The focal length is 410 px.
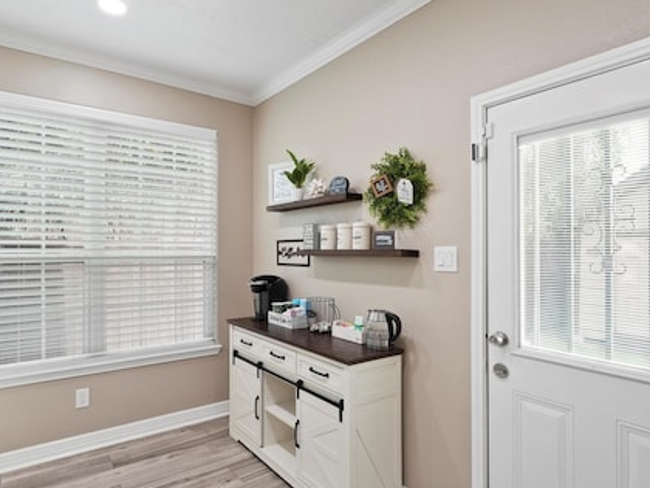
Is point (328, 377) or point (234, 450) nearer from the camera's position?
point (328, 377)

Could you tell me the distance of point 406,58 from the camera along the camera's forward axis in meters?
2.31

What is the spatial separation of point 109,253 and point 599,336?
287cm

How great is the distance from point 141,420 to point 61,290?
1.13 meters

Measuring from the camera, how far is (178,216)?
3.20m

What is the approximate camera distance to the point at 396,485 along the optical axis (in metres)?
2.20

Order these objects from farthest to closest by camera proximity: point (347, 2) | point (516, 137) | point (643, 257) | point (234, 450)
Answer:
1. point (234, 450)
2. point (347, 2)
3. point (516, 137)
4. point (643, 257)

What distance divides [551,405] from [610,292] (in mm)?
504

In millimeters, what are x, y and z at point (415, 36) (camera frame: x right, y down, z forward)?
(470, -1105, 2264)

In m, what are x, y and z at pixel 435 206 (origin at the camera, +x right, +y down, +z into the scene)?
(0.55, -0.19, 2.13)

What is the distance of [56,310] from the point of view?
266cm

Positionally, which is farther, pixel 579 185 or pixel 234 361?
pixel 234 361

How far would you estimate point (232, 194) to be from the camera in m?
3.51

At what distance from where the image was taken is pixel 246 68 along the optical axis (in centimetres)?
310

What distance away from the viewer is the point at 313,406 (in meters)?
2.21

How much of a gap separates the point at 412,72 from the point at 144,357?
2.64 metres

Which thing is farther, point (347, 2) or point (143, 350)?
point (143, 350)

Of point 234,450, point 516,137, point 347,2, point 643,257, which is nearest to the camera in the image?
point 643,257

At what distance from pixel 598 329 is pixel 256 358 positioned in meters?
1.89

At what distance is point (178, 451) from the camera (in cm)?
275

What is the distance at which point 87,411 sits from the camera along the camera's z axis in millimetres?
2742

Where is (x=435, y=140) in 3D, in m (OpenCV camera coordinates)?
(0.55, -0.52, 2.15)

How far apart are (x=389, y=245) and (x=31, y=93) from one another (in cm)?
249
